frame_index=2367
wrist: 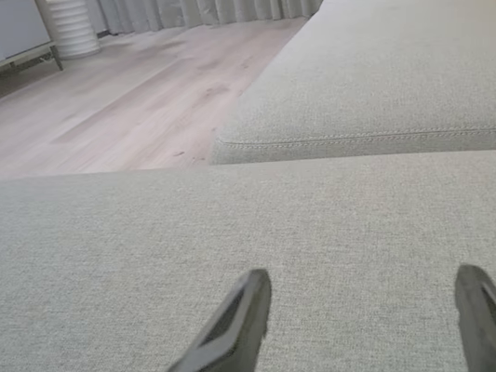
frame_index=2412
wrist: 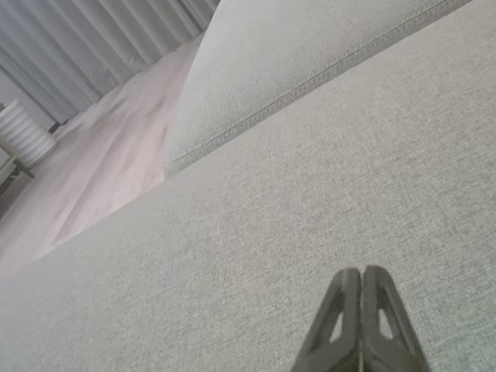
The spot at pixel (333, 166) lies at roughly 26.4 centimetres from the camera.
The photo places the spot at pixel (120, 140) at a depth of 253.3 centimetres.
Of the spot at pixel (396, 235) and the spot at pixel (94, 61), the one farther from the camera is the spot at pixel (94, 61).
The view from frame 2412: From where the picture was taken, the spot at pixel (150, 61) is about 388.3 centimetres away.
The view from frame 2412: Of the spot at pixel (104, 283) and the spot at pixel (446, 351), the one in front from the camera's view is the spot at pixel (446, 351).
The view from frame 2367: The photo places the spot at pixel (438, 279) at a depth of 22.4 centimetres.
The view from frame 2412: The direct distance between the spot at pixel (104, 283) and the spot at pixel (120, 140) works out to 228.3 centimetres.
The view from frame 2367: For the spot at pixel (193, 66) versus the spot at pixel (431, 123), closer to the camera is the spot at pixel (431, 123).
